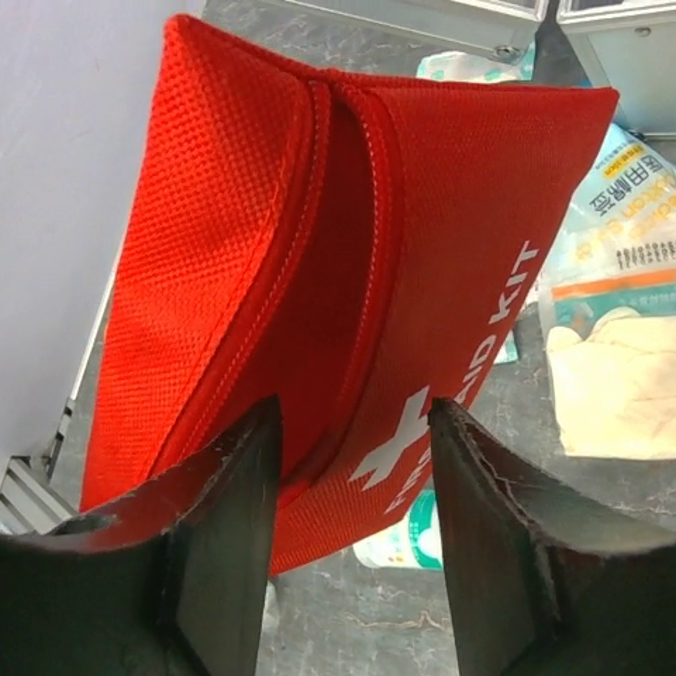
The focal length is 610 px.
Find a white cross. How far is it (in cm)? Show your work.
Position in the image: (379, 464)
Edge pixels: (361, 489), (423, 407)
Size in pixels = √((423 - 361)² + (489 - 407)²) = 103 px
Real size ≈ 2.7 cm
Depth = focal length × real size / size in pixels = 610 × 2.7 / 103 = 16.0 cm
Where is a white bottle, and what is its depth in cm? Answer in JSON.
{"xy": [400, 548], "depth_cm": 33.6}
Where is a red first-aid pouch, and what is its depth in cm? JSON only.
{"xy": [349, 204], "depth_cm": 10.8}
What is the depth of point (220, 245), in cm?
10.4
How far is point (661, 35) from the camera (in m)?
0.245
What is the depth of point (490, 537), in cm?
6.8
